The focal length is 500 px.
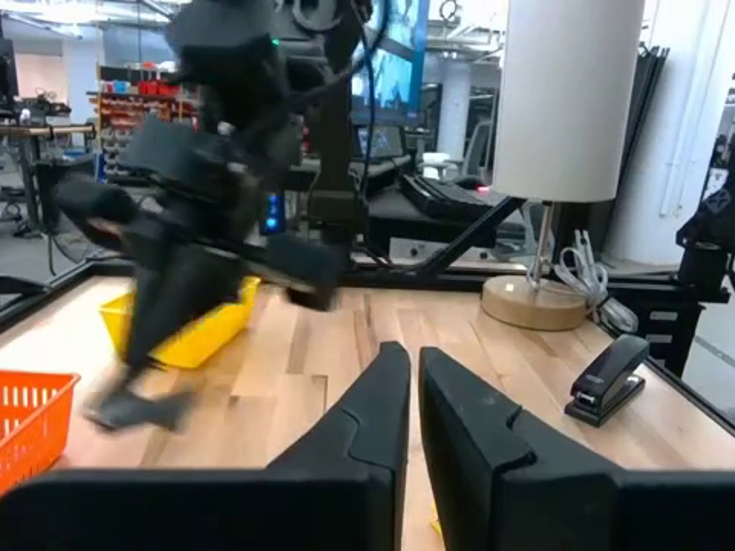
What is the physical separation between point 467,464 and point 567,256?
2.182 ft

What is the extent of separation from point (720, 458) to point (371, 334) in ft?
1.085

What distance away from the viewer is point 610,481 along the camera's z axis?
0.037 metres

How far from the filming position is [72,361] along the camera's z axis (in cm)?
47.4

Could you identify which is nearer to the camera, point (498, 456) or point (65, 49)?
point (498, 456)

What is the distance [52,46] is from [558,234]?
417.4 cm

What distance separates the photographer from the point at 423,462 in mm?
352

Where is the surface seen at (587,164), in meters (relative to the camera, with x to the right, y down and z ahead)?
(0.248, -0.125, 0.558)

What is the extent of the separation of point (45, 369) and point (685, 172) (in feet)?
12.645

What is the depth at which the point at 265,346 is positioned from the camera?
1.712 feet

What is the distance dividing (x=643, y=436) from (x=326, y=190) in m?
0.474

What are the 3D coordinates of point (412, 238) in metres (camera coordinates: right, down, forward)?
(0.079, -0.066, 0.872)

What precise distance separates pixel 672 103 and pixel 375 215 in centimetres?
325.0

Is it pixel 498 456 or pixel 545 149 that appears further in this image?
pixel 545 149

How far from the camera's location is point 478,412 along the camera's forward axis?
0.074 meters

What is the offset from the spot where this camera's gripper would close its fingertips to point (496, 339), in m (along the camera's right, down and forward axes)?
(0.137, 0.052, 0.455)

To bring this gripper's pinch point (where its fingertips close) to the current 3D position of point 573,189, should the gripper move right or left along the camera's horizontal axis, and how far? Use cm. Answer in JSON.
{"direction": "right", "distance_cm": 22.6}

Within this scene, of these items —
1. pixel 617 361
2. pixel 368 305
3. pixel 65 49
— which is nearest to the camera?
pixel 617 361

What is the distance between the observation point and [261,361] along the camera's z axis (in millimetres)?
494

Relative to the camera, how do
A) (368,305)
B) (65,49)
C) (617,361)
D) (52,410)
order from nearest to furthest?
(52,410) < (617,361) < (368,305) < (65,49)

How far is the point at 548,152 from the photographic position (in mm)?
562

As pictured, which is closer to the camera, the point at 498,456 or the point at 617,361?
the point at 498,456

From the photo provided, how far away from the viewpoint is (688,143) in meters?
3.250

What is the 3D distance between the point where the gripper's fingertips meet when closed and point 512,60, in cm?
54.8

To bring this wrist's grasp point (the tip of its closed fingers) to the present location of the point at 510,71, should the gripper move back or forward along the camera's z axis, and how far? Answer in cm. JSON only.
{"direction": "forward", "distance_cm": 45.9}

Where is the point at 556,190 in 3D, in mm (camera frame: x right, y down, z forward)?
(218, -98, 572)

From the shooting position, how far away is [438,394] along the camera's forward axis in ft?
0.277
